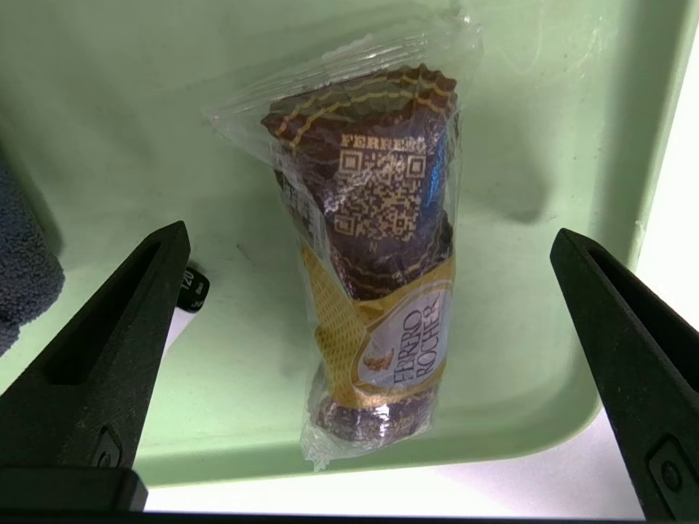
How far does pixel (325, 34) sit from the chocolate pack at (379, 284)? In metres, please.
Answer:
Around 0.06 metres.
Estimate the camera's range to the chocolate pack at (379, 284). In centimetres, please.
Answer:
Around 9 centimetres.
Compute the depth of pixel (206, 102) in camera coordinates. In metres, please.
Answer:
Around 0.11 metres.
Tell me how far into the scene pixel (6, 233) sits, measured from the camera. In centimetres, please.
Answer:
Around 11 centimetres.
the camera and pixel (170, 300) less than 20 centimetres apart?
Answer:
Yes.
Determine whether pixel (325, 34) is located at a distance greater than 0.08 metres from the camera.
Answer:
Yes.
